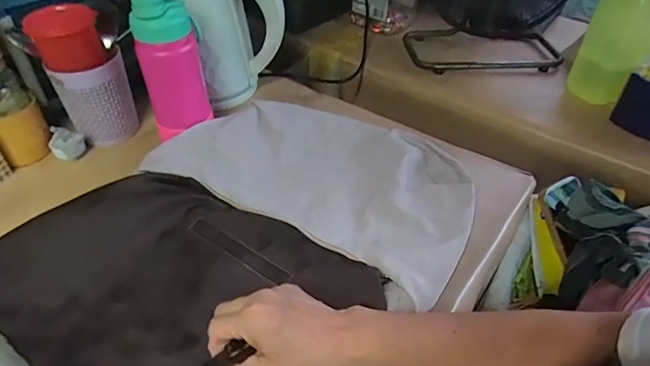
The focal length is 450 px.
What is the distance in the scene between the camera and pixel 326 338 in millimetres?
354

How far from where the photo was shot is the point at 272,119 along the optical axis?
629 mm

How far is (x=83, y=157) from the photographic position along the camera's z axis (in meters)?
0.62

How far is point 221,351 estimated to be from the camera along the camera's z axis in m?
0.38

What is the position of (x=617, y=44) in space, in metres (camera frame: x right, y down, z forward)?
(0.501, -0.237, 0.762)

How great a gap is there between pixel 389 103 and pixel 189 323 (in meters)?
0.60

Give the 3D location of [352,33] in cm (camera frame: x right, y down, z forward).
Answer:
(6.0, -32.8, 98.1)

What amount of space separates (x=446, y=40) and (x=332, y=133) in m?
0.44

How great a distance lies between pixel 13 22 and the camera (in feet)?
1.84

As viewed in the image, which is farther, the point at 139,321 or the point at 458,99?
the point at 458,99

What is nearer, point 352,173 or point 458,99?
point 352,173

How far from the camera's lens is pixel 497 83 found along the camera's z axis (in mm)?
838

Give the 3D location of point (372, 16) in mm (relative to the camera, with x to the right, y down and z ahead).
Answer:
(103, -361, 968)

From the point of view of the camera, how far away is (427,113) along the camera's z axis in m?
0.84

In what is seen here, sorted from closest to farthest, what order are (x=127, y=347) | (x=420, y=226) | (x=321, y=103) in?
(x=127, y=347)
(x=420, y=226)
(x=321, y=103)

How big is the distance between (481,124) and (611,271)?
34.2cm

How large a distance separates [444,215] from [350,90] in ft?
1.50

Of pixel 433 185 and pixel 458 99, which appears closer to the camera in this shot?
pixel 433 185

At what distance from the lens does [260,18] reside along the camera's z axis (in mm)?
651

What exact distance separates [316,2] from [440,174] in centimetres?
55.1

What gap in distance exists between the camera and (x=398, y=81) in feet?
2.75

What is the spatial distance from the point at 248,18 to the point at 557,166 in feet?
1.82

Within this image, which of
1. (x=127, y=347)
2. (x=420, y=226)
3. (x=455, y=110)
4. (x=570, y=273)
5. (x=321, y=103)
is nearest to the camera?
(x=127, y=347)
